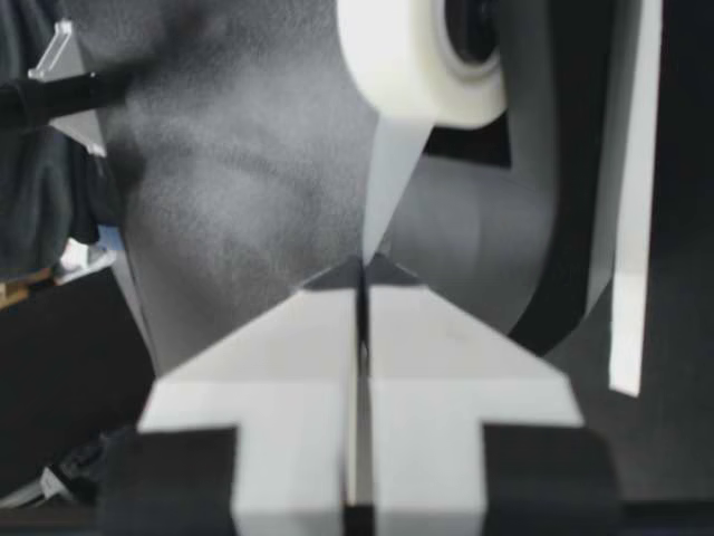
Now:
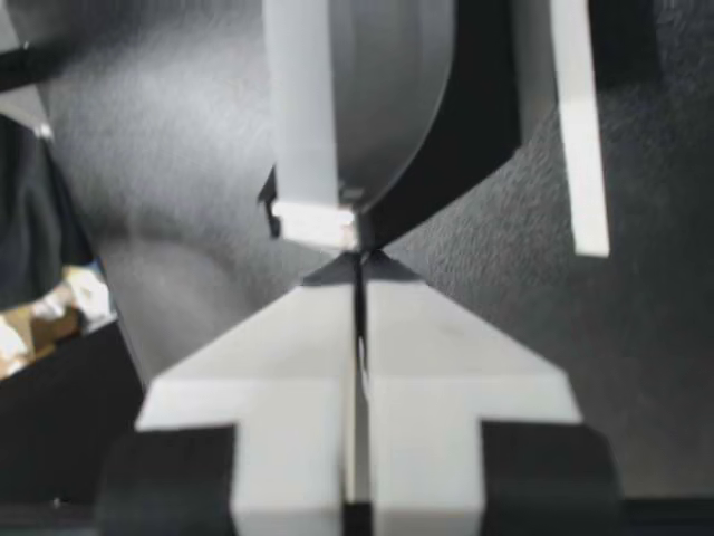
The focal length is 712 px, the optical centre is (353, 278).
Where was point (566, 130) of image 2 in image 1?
[622, 305]
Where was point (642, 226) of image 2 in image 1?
[674, 392]
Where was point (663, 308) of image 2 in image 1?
[680, 457]
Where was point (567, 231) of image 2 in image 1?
[608, 378]
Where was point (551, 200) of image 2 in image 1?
[599, 352]
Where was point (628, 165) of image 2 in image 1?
[671, 346]
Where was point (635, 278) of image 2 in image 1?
[661, 428]
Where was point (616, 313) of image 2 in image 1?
[639, 449]
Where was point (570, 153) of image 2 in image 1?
[623, 323]
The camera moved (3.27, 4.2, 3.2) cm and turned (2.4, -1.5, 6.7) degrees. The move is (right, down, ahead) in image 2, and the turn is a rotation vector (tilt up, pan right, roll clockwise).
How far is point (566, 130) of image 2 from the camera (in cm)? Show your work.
In image 1: (622, 305)
Lens distortion: small
With the camera's turn undone = (622, 305) rotated by (-2.4, 1.5, -6.7) degrees = (647, 302)
Shift in y = 302 − 130 = 172 px
Pixels from centre = 302 − 278 = 24 px
Depth = (focal length × move down − pixels from centre × move ahead) ÷ shift = (712 × 4.2 − 24 × 3.2) ÷ 172 = (2990.4 − 76.8) ÷ 172 = 2913.6 ÷ 172 = 16.9 cm
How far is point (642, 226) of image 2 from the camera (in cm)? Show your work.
In image 1: (674, 392)
Lens distortion: small
With the camera's turn undone = (674, 392) rotated by (-2.4, 1.5, -6.7) degrees = (712, 384)
Shift in y = 384 − 226 = 158 px
Pixels from centre = 384 − 278 = 106 px
Depth = (focal length × move down − pixels from centre × move ahead) ÷ shift = (712 × 4.2 − 106 × 3.2) ÷ 158 = (2990.4 − 339.2) ÷ 158 = 2651.2 ÷ 158 = 16.8 cm
